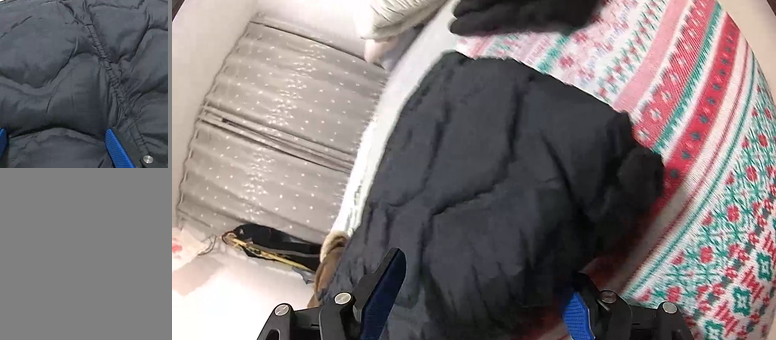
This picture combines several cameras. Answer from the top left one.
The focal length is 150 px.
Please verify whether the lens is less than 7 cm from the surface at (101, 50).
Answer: no
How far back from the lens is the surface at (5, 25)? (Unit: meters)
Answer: 0.143 m
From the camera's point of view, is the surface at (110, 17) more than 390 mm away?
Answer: no
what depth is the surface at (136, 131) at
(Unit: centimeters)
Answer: 11.7 cm
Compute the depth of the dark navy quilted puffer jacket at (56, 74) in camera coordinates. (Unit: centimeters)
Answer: 12.5 cm
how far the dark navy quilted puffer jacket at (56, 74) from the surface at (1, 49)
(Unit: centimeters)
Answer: 6.4 cm
